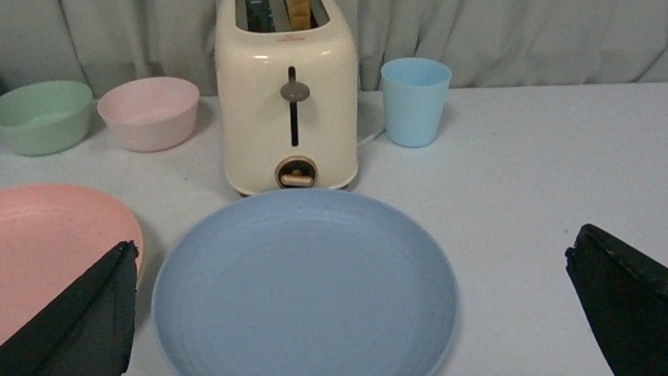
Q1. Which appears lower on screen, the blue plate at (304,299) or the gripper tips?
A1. The blue plate at (304,299).

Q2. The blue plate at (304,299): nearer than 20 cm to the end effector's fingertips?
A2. No.

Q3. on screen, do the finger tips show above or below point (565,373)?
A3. Above.

